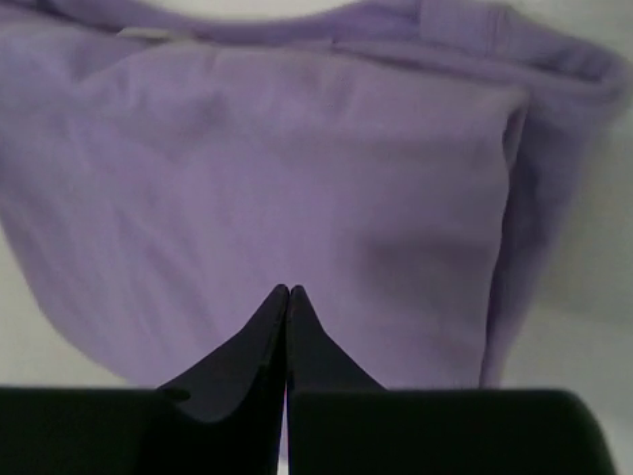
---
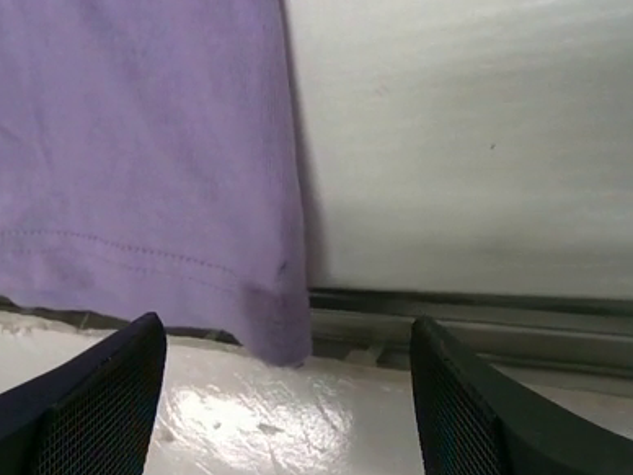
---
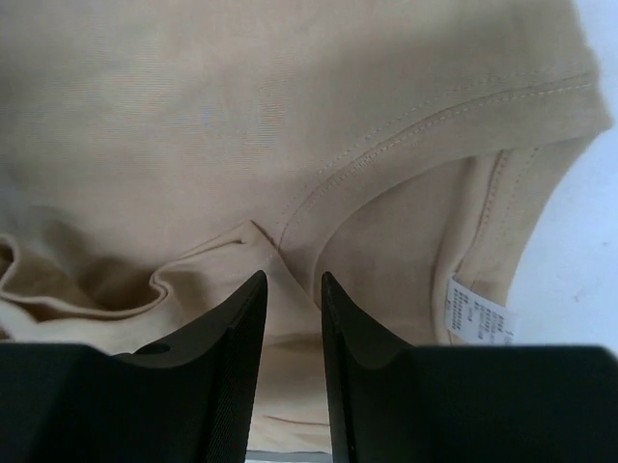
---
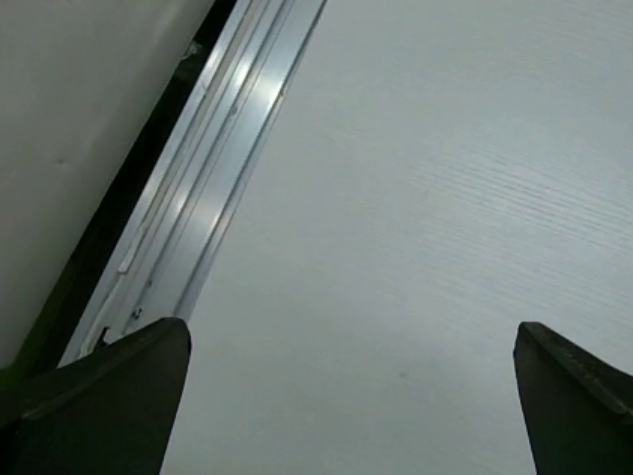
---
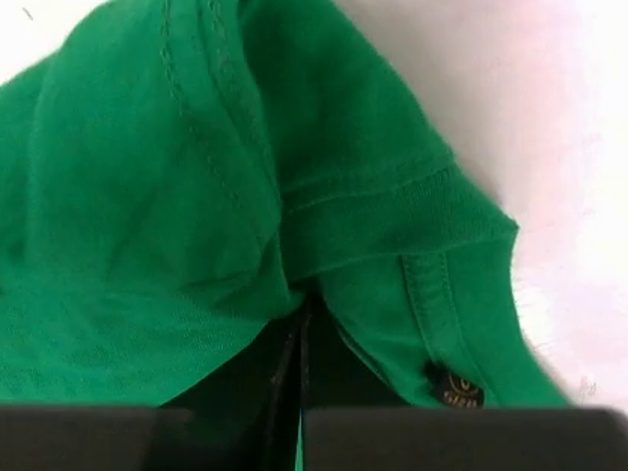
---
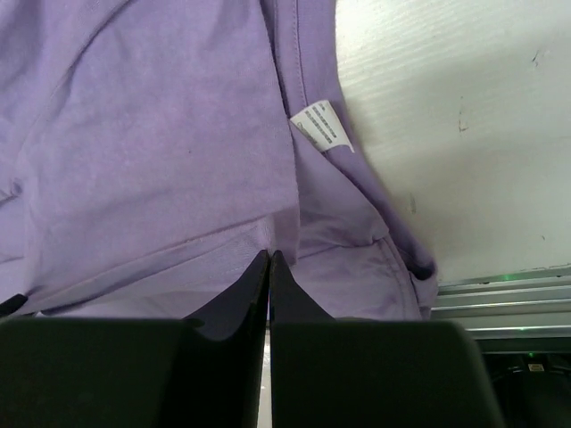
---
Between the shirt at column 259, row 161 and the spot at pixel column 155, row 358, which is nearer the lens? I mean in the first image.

the shirt at column 259, row 161

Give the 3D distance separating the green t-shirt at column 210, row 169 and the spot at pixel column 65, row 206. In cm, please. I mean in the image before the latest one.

3.0 cm

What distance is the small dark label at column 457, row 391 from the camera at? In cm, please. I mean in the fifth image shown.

16.1 cm

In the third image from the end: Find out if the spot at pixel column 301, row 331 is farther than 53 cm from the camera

no

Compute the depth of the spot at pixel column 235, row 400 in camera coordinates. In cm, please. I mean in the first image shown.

7.0 cm

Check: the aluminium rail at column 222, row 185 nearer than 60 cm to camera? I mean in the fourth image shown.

yes

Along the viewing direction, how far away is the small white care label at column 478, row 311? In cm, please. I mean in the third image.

15.7 cm

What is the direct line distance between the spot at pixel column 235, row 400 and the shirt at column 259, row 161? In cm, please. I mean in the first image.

12.3 cm

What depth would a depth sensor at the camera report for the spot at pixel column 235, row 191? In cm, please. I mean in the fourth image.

44.2 cm

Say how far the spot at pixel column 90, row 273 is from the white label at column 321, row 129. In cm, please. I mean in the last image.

17.7 cm

